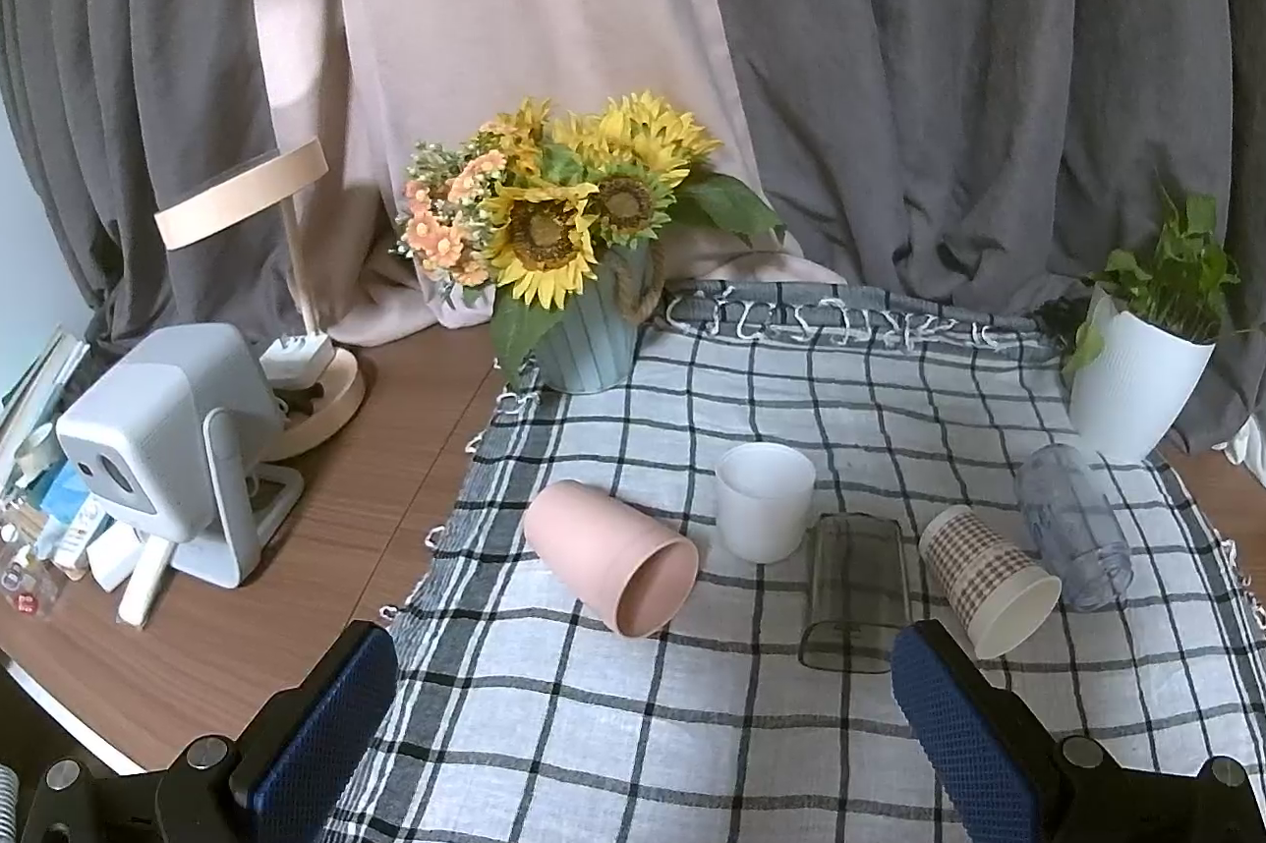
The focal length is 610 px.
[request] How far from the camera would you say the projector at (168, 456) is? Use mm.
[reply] Around 331 millimeters.
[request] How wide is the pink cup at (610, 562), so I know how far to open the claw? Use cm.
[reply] Probably around 6.6 centimeters.
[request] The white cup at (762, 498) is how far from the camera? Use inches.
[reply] Looks like 14.7 inches.
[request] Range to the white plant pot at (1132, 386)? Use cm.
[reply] Its depth is about 41.3 centimeters.
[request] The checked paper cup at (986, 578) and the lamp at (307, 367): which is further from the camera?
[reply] Probably the lamp.
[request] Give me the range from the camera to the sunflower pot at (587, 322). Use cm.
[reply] Around 51.8 centimeters.
